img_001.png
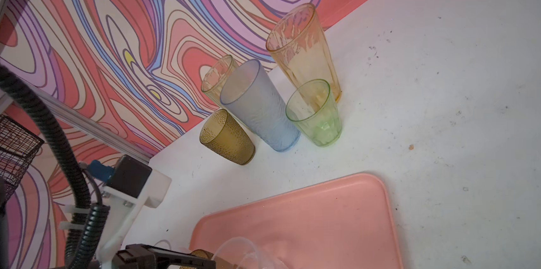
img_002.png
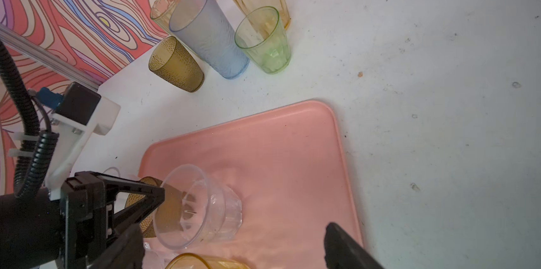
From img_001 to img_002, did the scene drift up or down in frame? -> Up
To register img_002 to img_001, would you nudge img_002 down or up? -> Down
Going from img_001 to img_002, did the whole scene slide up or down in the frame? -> Up
